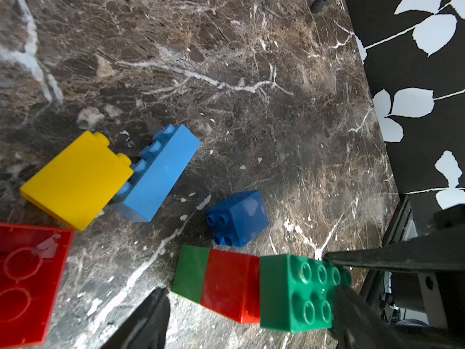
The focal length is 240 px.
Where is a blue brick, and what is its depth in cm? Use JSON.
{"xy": [166, 156], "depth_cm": 15.5}
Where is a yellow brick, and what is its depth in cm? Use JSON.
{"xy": [77, 182], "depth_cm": 12.0}
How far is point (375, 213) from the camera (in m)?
0.489
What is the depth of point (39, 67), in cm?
14.1
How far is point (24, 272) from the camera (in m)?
0.110
